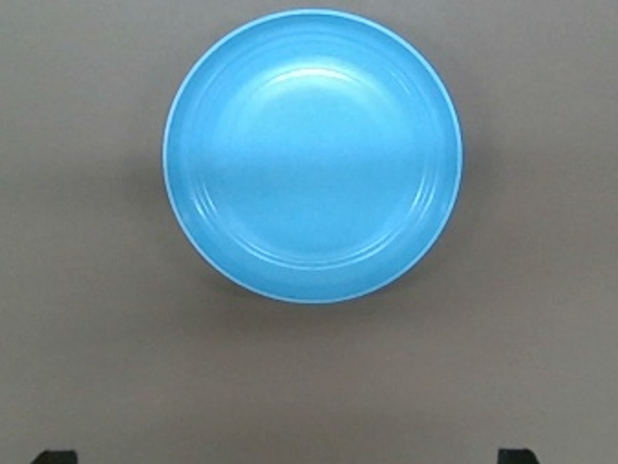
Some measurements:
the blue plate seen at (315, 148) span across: 19.5 centimetres
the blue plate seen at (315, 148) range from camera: 48.1 centimetres
